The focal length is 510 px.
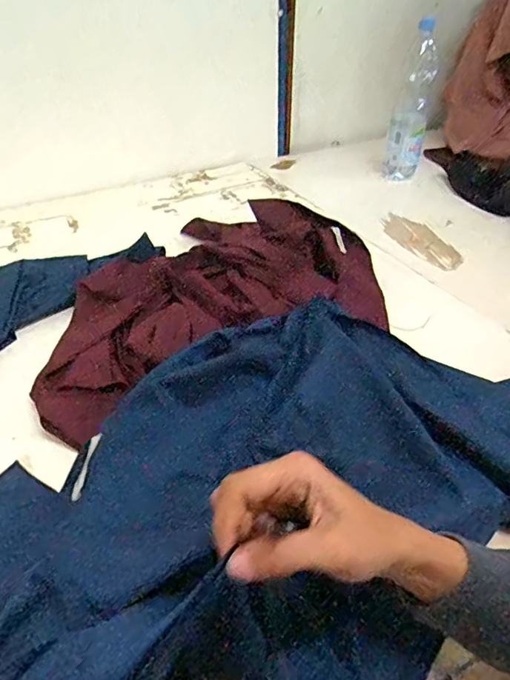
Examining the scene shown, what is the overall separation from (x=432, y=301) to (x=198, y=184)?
64.1cm

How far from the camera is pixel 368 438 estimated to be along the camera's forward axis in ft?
1.836

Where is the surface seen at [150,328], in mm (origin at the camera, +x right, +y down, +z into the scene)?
(-130, -14, 640)

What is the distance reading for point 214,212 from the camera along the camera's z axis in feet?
3.609

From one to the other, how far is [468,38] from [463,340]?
89.2cm

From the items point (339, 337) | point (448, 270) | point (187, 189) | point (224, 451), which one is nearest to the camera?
point (224, 451)

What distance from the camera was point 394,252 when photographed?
95.8 centimetres

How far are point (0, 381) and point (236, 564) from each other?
20.93 inches

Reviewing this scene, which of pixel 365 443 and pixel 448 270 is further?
pixel 448 270

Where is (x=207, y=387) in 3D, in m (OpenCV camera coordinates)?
(-0.053, 0.053, 0.573)

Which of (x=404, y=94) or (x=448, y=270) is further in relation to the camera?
(x=404, y=94)

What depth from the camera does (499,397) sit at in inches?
24.04

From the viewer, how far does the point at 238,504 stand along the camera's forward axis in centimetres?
28.6

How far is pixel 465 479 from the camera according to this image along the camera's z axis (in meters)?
0.527

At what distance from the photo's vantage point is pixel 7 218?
43.63 inches

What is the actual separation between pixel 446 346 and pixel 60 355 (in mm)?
594

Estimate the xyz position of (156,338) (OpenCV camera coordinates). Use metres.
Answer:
(-0.121, -0.001, 0.631)

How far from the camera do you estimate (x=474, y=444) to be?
545 mm

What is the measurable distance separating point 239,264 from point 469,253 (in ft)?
1.716

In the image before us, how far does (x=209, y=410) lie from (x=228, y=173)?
0.847 meters

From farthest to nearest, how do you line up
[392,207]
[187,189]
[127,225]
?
[392,207] → [187,189] → [127,225]

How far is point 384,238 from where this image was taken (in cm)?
99.5

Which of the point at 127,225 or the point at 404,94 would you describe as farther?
the point at 404,94
